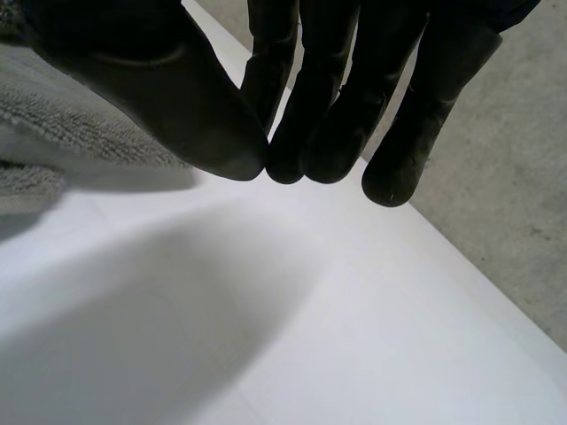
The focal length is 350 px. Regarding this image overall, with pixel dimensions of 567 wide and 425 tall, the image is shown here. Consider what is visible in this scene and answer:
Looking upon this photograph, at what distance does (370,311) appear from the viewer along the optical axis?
29.6 cm

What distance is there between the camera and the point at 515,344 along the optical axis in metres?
0.443

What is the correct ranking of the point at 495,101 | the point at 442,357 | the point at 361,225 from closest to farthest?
the point at 442,357 < the point at 361,225 < the point at 495,101

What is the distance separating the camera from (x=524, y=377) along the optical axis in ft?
1.267

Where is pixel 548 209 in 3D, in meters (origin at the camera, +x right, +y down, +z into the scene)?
(0.418, 0.000, 0.538)

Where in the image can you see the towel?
[53,134]

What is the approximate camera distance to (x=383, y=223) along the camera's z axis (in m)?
0.473

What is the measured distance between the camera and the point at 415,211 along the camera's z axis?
0.621m

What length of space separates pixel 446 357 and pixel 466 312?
0.419ft

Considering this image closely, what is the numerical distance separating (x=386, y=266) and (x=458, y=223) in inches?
11.86

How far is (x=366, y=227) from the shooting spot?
0.425 metres

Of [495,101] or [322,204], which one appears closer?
[322,204]

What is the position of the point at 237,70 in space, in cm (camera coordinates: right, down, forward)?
(-7.2, -23.6, 58.9)

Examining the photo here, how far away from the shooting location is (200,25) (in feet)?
2.155

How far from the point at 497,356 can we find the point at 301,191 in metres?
0.284

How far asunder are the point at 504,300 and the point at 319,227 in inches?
16.20

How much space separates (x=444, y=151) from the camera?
59.4 centimetres

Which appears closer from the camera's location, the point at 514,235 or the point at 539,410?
the point at 539,410
